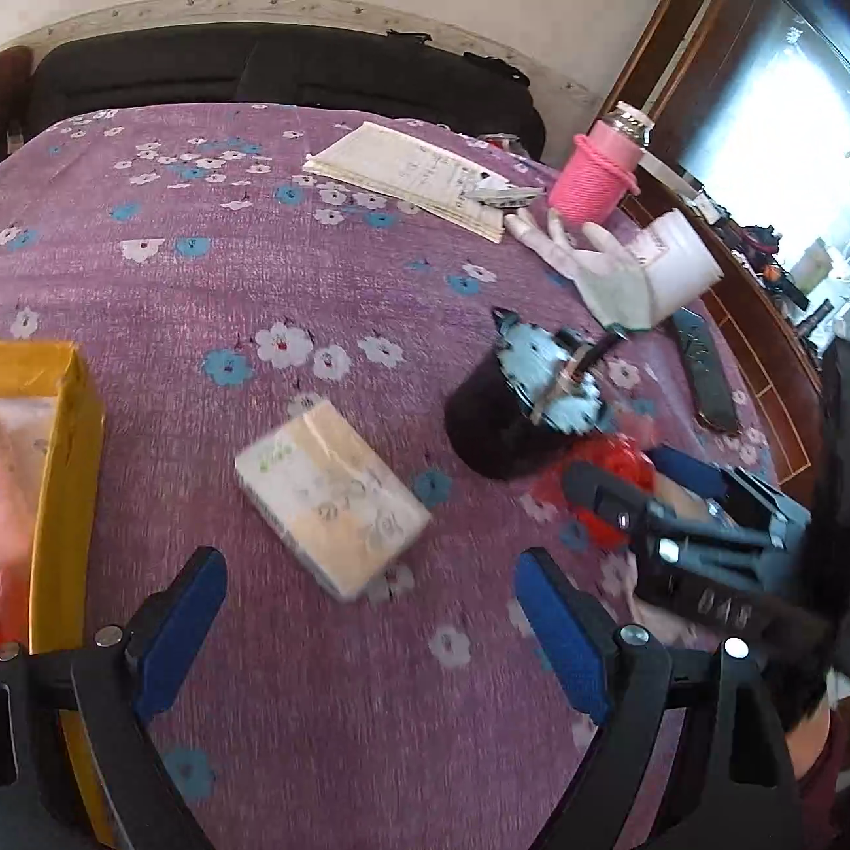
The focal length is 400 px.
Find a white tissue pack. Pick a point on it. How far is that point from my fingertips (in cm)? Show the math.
Where the fingertips would meet: pixel (371, 544), depth ≈ 13.1 cm
White tissue pack: pixel (331, 496), depth ≈ 14.3 cm
Ahead = object depth − fingertip depth = 14.3 − 13.1 = 1.2 cm
Right of the fingertips ≈ -1.4 cm
Down from the fingertips ≈ -1.4 cm
Distance = √(ahead² + right² + down²) = √(1.2² + (-1.4)² + (-1.4)²) = 2.3 cm
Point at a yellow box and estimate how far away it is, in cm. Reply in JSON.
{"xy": [67, 471], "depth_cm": 10.8}
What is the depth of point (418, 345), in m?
0.218
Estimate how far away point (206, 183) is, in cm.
25.8
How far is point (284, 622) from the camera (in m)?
0.135
